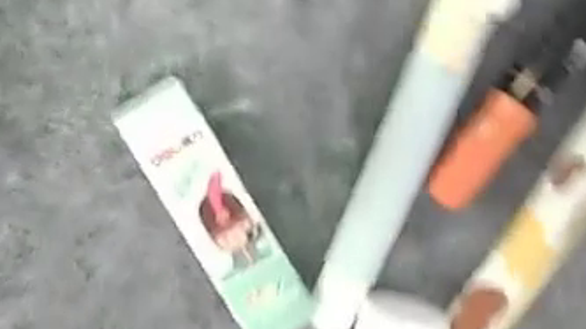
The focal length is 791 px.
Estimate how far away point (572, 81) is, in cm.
18.1
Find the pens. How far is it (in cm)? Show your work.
Location: (462, 23)
Edge pixels: (404, 62), (467, 87)
Apparent size = sqrt((467 - 404)^2 + (87 - 62)^2) = 68 px
True size ≈ 1.5 cm
Distance from the camera = focal length * true size / apparent size = 791 * 1.5 / 68 = 17.4 cm
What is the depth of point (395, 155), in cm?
17.9
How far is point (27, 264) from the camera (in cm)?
18.7
